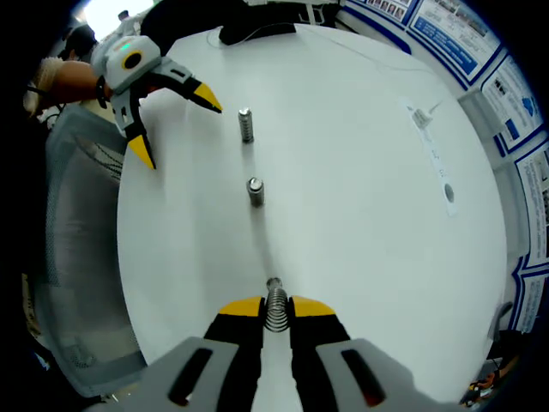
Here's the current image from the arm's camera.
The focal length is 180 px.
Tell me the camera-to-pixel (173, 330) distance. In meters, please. 0.165 metres.
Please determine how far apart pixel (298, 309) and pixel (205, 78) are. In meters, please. 0.391 metres.
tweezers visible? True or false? False.
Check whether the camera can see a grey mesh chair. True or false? False.
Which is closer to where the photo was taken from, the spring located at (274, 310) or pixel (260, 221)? The spring located at (274, 310).
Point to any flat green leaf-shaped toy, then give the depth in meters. I can't see the flat green leaf-shaped toy here.
